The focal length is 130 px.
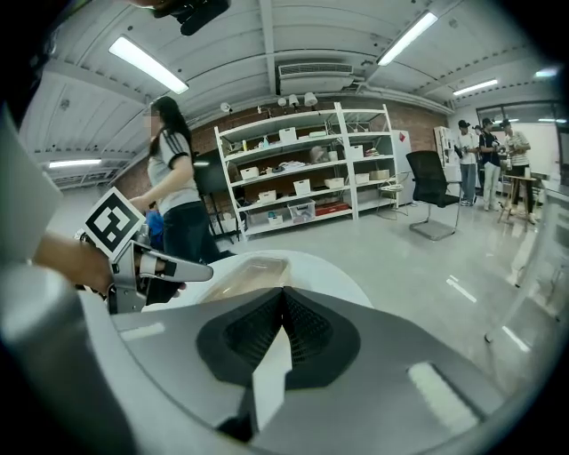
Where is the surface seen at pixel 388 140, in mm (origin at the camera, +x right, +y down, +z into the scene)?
(1860, -1431, 1845)

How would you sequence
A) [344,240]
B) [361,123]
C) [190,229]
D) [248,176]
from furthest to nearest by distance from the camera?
[361,123] → [248,176] → [344,240] → [190,229]

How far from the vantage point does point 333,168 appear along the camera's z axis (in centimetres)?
240.8

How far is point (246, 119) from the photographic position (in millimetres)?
2184

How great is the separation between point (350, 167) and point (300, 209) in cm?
103.7

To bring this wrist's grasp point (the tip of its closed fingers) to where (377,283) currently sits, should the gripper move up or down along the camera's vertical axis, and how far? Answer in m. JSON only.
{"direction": "down", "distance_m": 0.447}

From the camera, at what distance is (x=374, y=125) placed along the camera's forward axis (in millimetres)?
2161

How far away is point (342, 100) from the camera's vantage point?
81.03 inches

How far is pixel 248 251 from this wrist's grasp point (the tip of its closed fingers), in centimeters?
188.9

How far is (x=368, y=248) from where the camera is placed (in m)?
1.329

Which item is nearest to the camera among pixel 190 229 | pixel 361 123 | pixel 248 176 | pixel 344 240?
pixel 190 229

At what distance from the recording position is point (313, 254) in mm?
1503

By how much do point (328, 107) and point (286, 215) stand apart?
2322mm

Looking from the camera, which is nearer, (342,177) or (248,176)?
(248,176)

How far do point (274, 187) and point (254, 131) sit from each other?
105.3 centimetres

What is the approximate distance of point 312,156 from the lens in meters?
1.954

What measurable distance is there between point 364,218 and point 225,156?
247.2cm

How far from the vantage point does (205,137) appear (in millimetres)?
2222

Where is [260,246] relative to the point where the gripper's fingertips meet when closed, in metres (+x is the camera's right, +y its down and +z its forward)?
(-0.342, 0.336, 1.860)

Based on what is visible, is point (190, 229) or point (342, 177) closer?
point (190, 229)

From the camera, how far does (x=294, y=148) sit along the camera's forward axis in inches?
86.19

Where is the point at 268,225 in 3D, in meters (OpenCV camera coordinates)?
(-0.282, 0.081, 2.306)

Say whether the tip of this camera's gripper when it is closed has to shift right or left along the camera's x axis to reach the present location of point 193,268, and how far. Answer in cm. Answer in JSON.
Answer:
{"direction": "left", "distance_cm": 11.4}

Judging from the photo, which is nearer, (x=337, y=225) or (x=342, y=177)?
(x=337, y=225)

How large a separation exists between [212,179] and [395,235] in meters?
2.824

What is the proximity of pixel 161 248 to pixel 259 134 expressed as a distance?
2.596 metres

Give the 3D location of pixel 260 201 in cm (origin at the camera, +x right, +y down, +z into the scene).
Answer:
(-35.4, -29.2, 200.3)
